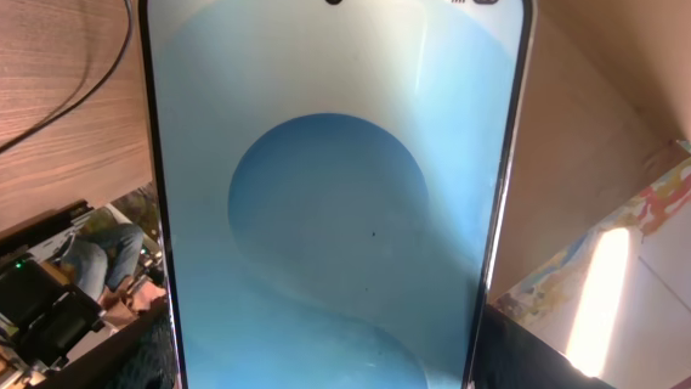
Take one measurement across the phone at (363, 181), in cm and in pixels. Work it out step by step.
Actual size: about 7.2 cm
Edge pixels: (156, 181), (507, 181)
Apparent size = 507 - 156 = 351 px
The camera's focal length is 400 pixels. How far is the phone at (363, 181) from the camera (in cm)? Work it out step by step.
Depth = focal length * actual size / apparent size = 400 * 7.2 / 351 = 8.2 cm
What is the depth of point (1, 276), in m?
0.448
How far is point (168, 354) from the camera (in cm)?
8.6
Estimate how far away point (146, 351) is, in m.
0.077
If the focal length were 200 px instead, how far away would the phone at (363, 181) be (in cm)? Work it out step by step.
Depth = focal length * actual size / apparent size = 200 * 7.2 / 351 = 4.1 cm
